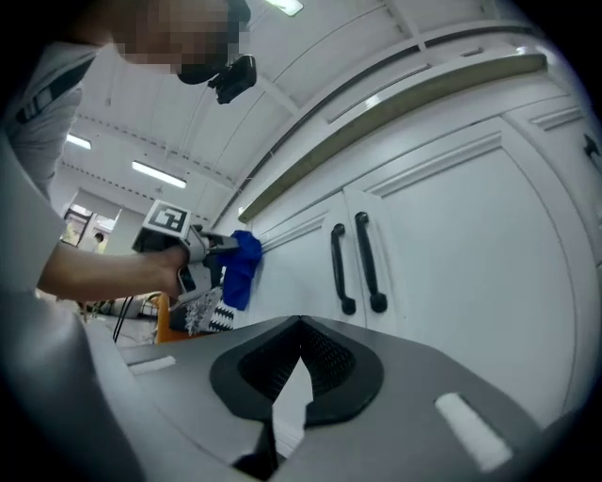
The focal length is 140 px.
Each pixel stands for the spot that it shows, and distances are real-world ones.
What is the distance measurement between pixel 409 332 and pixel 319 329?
101 millimetres

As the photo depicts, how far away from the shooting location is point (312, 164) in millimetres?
276

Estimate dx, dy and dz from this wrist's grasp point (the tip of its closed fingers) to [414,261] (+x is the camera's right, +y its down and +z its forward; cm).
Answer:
(12.6, -3.6, 1.9)

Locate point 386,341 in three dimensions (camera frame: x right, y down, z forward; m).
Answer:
(0.048, 0.054, 0.063)

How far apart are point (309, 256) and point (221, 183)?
3.049 metres

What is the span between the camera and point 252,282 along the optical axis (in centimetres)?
32.9

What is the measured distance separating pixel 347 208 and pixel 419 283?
0.136 meters

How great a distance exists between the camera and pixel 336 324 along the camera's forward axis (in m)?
0.090

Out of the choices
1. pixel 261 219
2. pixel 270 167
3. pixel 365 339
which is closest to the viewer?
pixel 365 339

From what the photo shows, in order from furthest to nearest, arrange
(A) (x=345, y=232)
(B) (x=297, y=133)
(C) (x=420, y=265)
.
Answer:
(B) (x=297, y=133), (A) (x=345, y=232), (C) (x=420, y=265)

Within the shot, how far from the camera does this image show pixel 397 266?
0.134 meters

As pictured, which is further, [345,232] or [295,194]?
[295,194]

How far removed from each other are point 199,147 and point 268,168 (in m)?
1.389

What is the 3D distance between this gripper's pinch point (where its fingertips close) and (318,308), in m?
0.096

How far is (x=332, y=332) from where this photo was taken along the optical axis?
0.077m

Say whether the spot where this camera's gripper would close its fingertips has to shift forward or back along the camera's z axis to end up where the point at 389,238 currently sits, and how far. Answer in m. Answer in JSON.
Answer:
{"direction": "forward", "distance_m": 0.042}

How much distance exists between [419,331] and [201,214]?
4682mm

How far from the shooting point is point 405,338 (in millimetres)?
105

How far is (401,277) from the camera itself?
0.423 feet

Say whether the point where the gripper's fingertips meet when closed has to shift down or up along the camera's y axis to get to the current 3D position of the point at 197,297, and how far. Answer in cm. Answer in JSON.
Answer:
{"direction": "down", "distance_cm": 2.2}

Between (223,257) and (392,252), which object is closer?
(392,252)

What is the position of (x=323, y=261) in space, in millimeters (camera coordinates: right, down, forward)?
(34, 25, 210)

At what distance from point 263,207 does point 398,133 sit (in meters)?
0.355

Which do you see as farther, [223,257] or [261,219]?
[261,219]

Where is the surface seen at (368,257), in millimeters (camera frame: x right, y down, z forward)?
(70, 13, 138)

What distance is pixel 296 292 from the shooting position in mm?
227

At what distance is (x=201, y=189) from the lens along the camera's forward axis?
278.0 cm
